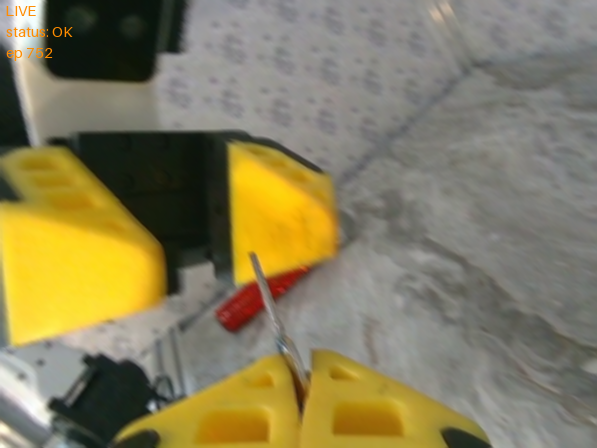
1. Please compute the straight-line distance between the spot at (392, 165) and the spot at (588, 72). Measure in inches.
11.5 inches
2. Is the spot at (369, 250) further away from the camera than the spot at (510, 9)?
No
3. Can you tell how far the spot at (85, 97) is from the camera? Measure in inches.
6.3 inches
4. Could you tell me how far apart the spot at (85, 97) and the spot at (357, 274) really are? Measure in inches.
17.5 inches
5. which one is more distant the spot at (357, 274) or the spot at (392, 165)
The spot at (392, 165)
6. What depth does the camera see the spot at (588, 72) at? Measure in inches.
23.0 inches
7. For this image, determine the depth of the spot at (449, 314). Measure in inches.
16.6 inches
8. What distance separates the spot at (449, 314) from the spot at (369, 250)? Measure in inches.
7.1 inches
